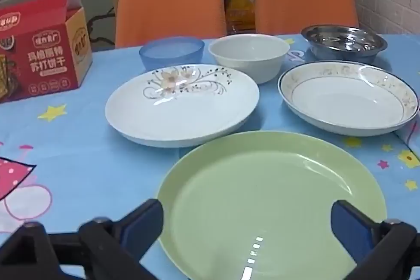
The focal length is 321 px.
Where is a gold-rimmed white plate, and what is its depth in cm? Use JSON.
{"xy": [349, 99], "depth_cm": 41.0}
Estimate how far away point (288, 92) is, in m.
0.395
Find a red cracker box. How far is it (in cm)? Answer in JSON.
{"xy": [25, 56], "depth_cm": 39.6}
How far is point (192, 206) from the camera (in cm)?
26.0
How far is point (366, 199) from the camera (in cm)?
25.2
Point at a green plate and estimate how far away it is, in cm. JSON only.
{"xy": [270, 207], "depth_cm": 26.2}
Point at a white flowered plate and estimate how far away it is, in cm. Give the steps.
Position in the image: (182, 105)
Opposite edges: (105, 114), (259, 97)
Size in pixels = √((259 - 105)² + (114 - 97)²) = 155 px
Real size ≈ 17.7 cm
Distance = focal length · real size / size in pixels = 321 · 17.7 / 155 = 36.7 cm
